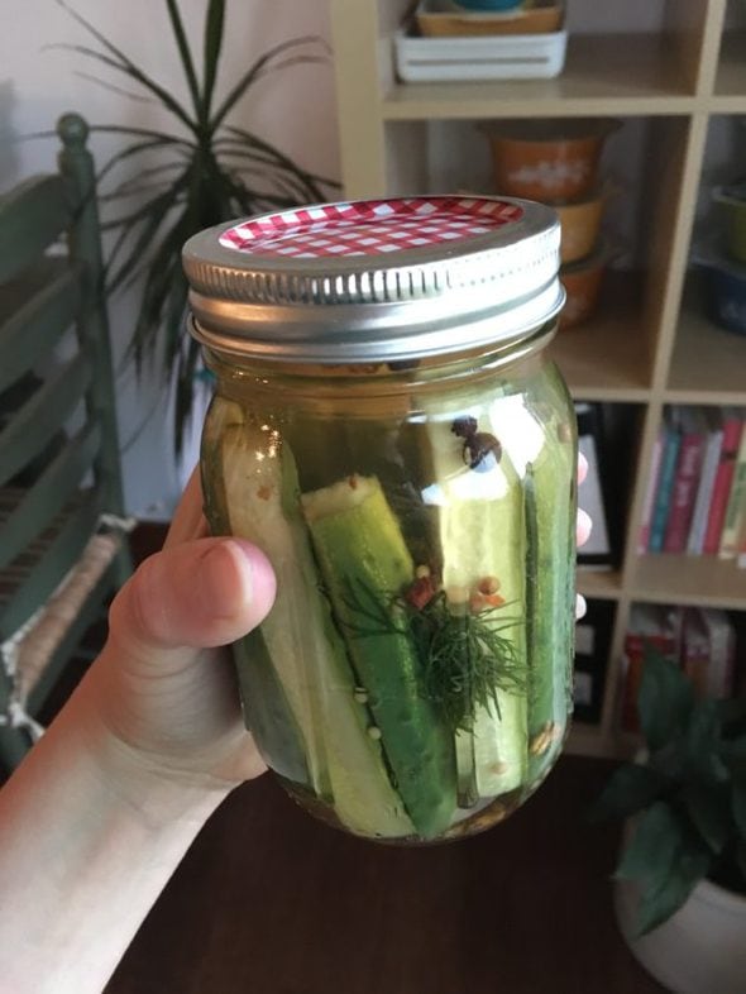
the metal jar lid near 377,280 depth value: 29 cm
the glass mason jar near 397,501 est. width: 8 cm
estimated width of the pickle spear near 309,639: 2 cm
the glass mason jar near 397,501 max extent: 13 cm
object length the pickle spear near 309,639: 9 cm
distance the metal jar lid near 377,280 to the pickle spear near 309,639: 8 cm
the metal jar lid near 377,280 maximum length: 7 cm
